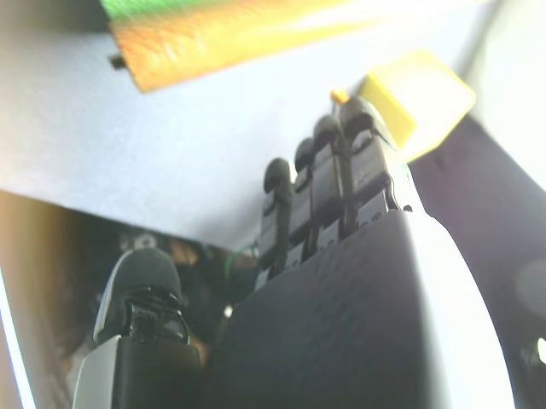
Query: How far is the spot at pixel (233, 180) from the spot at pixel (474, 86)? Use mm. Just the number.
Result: 483
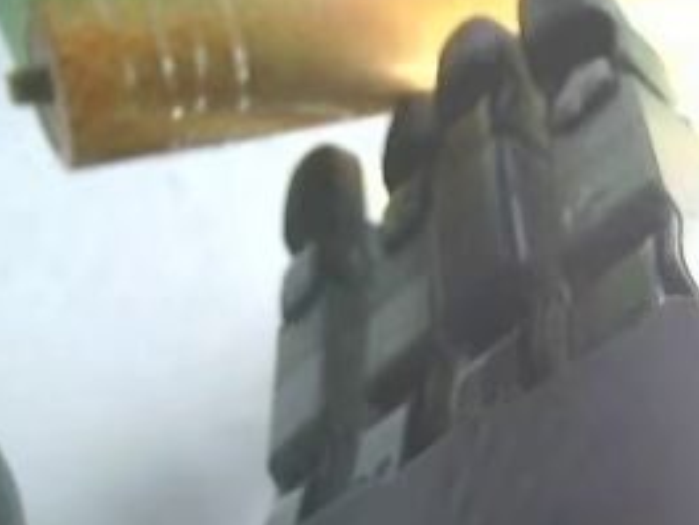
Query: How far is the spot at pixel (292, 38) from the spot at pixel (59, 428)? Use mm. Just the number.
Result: 275
